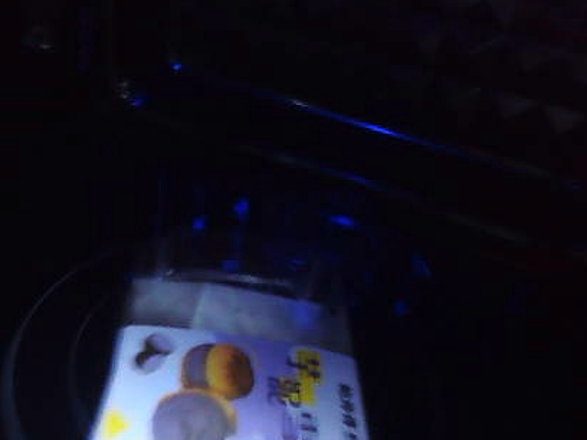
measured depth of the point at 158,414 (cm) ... 14
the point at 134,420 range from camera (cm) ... 14
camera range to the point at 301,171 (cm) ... 32
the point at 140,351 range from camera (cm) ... 15
